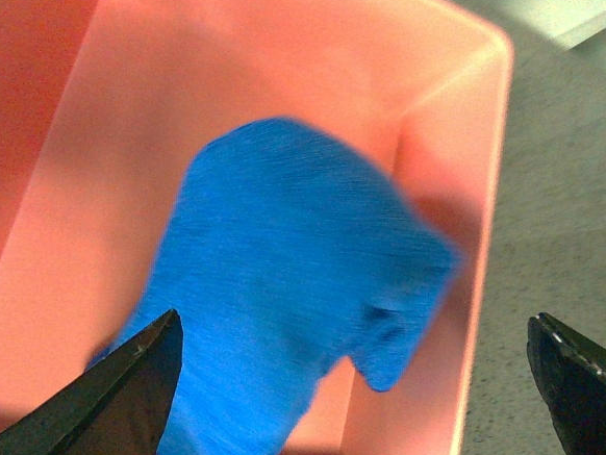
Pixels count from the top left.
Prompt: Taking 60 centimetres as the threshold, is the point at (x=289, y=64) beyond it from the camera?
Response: No.

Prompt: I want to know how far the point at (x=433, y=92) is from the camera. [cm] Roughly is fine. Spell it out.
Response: Twenty-nine centimetres.

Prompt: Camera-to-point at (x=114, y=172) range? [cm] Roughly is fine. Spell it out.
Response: Twenty-six centimetres.

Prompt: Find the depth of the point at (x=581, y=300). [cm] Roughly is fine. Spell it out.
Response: Thirty-seven centimetres.

